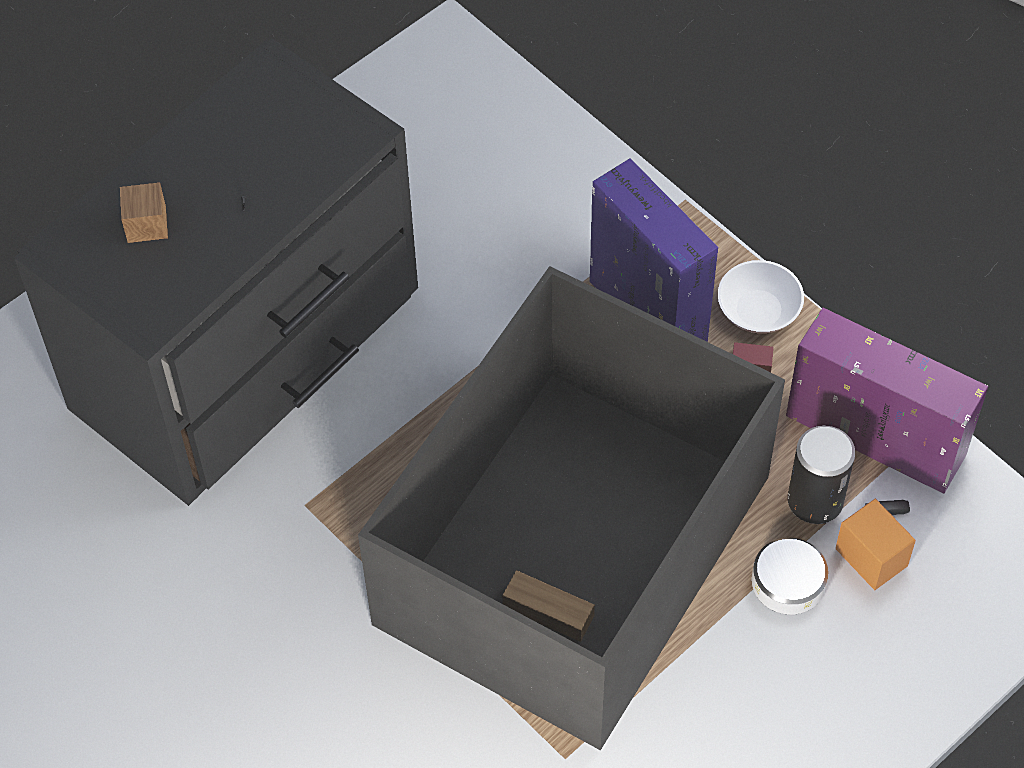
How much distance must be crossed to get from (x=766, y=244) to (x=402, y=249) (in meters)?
1.371

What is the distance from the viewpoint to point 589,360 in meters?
2.645

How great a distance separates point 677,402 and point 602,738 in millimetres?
411

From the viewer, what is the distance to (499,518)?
2.620 m

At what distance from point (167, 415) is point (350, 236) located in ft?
0.957

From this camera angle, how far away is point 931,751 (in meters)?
2.464

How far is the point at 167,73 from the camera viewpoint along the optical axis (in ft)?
13.559

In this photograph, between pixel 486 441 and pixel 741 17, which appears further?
pixel 741 17

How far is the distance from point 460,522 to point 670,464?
259 millimetres

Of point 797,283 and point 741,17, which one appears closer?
point 797,283

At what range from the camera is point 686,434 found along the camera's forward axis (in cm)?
265.6

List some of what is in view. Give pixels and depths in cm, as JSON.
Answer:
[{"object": "block", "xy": [548, 605], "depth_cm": 252.6}, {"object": "box", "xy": [885, 399], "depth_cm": 254.5}]

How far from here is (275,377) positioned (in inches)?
102.31

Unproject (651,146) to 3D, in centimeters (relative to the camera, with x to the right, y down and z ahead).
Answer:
(25.1, -42.7, 402.9)

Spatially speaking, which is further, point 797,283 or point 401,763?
point 797,283

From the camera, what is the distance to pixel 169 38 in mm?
4177

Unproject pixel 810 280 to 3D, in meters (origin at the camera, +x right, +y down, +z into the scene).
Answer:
(0.516, -0.179, 3.872)

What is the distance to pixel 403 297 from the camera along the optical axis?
2.750 m
